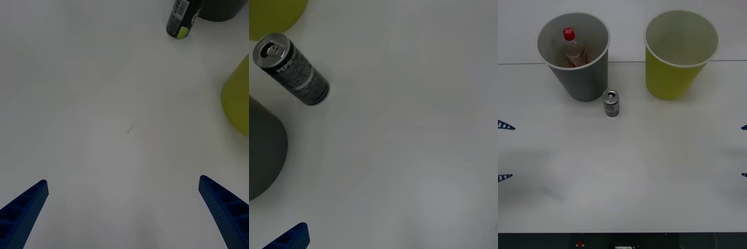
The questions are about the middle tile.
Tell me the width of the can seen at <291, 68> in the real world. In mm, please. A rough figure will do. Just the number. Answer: 49
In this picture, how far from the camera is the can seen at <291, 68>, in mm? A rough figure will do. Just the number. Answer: 339
